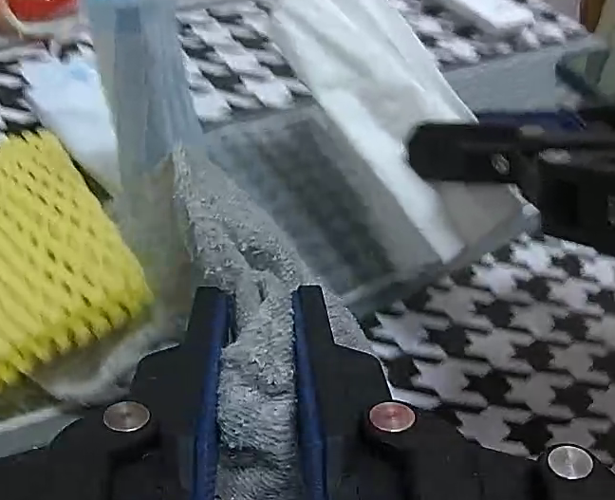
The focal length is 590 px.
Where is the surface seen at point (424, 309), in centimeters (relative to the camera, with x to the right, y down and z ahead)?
(4.3, 2.3, 21.4)

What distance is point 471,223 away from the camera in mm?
179

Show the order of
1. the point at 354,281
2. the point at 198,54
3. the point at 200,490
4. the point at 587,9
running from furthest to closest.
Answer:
1. the point at 587,9
2. the point at 198,54
3. the point at 354,281
4. the point at 200,490

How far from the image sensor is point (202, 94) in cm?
28.7

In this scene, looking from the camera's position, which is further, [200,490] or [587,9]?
[587,9]

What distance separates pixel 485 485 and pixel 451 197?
118 mm

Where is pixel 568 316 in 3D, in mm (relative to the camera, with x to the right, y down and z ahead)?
(104, 30, 218)

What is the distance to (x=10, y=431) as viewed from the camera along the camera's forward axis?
0.159 m

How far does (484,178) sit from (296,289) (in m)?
0.075

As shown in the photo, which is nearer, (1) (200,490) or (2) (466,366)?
(1) (200,490)

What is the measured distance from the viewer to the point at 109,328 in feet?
0.543

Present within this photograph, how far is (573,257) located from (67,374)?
0.678 ft

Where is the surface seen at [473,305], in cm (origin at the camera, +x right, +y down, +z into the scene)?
(6.3, 2.3, 21.7)

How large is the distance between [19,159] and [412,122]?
14.8cm

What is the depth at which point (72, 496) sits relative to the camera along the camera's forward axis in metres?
0.066

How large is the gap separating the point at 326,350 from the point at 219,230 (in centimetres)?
4.5

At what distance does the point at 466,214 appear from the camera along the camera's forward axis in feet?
0.589

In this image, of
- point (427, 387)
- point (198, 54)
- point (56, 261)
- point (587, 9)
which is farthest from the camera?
point (587, 9)

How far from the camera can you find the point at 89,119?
233 millimetres

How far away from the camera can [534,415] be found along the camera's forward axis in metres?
0.187

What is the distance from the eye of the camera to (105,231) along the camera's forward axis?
0.585 ft

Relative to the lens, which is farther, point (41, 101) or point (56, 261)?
point (41, 101)

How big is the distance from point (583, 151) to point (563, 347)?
104 millimetres
